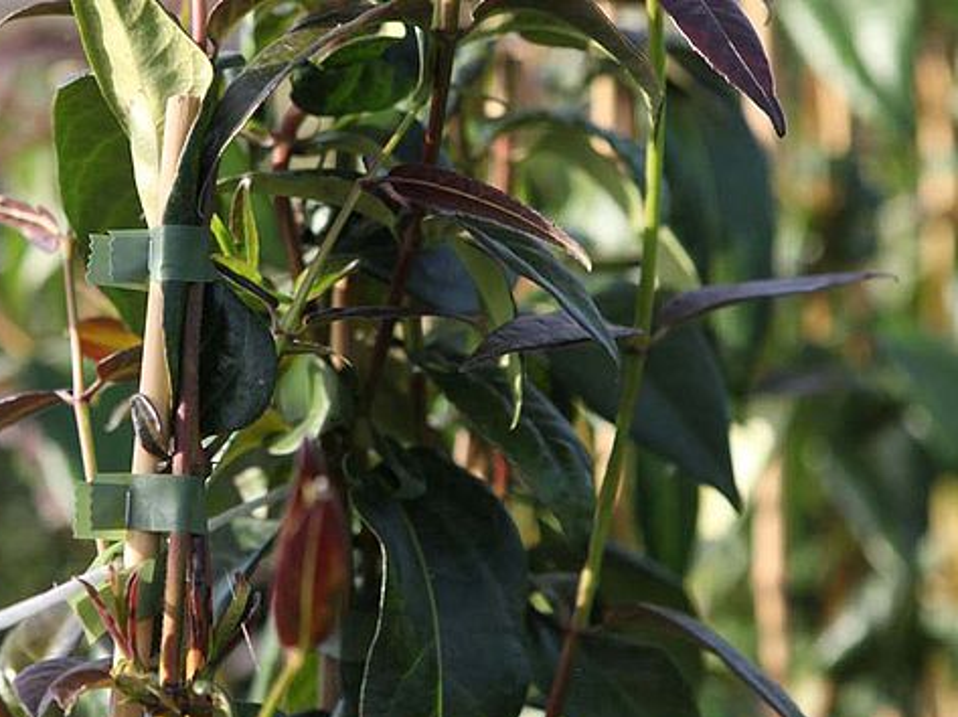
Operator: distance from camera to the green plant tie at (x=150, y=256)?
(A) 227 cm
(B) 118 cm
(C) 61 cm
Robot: (C)
